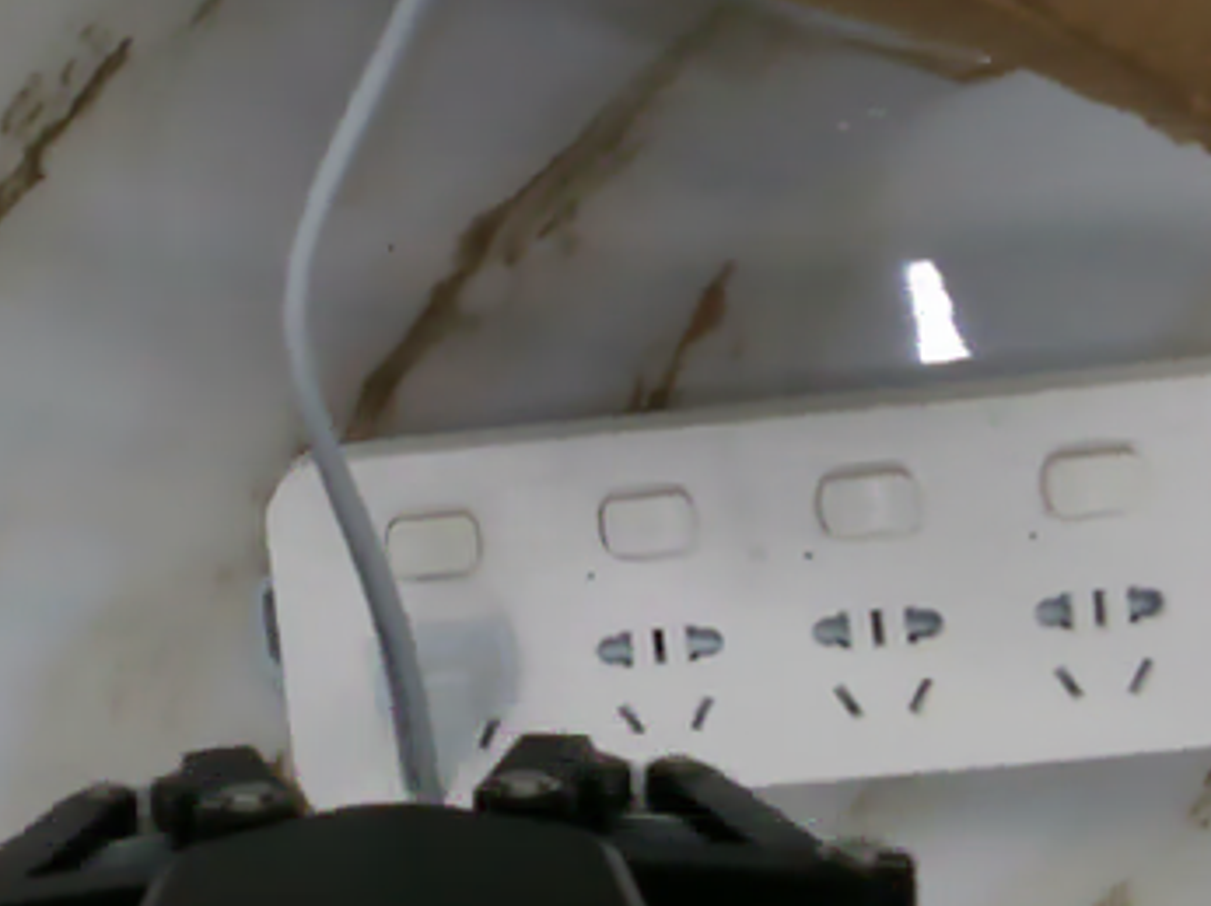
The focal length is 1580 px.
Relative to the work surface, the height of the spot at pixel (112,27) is zero centimetres.
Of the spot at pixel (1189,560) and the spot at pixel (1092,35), the spot at pixel (1189,560) is lower.
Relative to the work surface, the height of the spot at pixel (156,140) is zero centimetres.
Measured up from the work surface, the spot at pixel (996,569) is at three centimetres.
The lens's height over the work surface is thirty-four centimetres.
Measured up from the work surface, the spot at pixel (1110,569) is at three centimetres.
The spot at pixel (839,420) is three centimetres above the work surface.
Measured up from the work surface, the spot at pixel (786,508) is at three centimetres.
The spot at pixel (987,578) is three centimetres above the work surface.
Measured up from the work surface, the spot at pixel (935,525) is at three centimetres.
